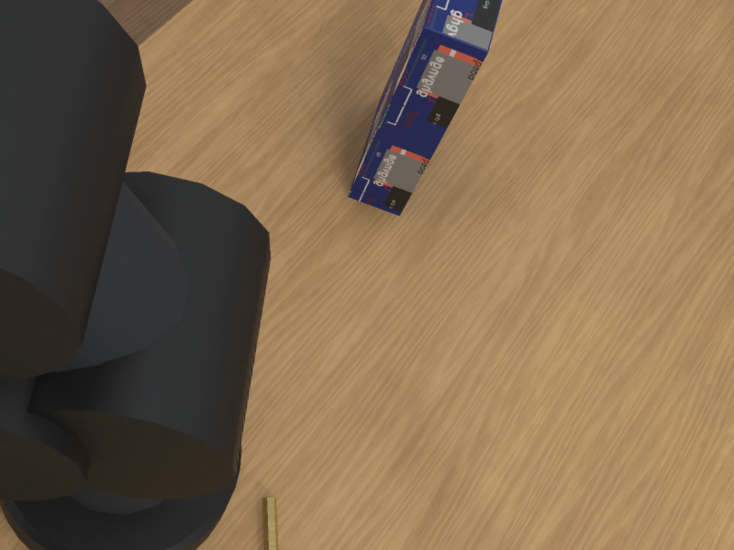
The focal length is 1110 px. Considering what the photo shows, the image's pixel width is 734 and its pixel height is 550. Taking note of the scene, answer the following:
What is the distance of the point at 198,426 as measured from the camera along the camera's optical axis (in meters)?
0.427

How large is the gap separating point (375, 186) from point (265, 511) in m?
0.226

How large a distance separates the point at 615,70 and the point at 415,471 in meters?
0.380

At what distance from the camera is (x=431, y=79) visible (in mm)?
632

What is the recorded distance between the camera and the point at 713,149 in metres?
0.856

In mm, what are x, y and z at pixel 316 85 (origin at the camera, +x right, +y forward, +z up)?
(-35, 788, 134)

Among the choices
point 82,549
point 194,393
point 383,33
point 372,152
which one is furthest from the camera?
point 383,33

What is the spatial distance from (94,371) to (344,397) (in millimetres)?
279

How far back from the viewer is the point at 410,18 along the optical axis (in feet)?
2.756

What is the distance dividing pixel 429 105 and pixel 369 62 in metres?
0.171

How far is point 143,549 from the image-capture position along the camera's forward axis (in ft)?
1.883

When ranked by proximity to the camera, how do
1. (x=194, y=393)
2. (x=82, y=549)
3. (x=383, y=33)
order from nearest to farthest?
1. (x=194, y=393)
2. (x=82, y=549)
3. (x=383, y=33)

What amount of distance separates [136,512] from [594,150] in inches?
17.13

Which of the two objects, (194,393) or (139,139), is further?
(139,139)

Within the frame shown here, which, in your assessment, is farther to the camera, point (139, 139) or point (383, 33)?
point (383, 33)

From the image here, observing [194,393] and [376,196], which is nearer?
[194,393]

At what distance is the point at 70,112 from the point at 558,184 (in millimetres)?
503

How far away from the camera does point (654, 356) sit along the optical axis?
29.63 inches

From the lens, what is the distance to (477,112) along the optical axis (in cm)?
81.4

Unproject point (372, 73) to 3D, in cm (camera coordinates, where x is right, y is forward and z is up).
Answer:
(0.4, 80.6, 14.6)

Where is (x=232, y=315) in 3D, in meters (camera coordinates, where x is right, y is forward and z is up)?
(-0.055, 0.459, -0.017)

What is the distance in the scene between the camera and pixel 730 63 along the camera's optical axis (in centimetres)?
90.5

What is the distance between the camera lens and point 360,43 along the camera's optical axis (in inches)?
32.14
